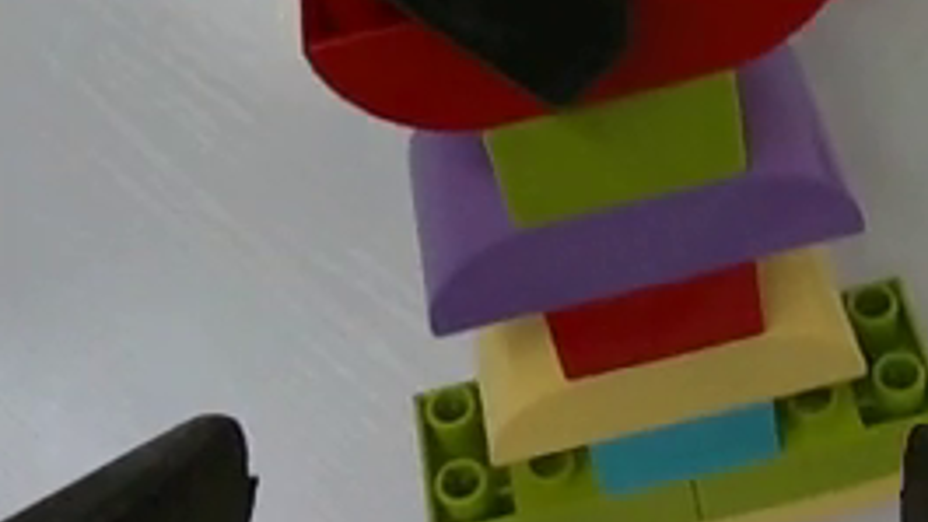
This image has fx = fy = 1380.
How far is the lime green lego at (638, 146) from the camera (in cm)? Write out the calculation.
Real span ≈ 3.2 cm
Opposite edges: (499, 182), (740, 121)
Span in pixels = √((740 - 499)² + (182 - 121)²) = 249 px
Distance from the camera = focal length × real span / span in pixels = 1380 × 3.2 / 249 = 17.7 cm
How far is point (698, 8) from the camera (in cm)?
15.6
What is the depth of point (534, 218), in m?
0.18
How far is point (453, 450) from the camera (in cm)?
25.2
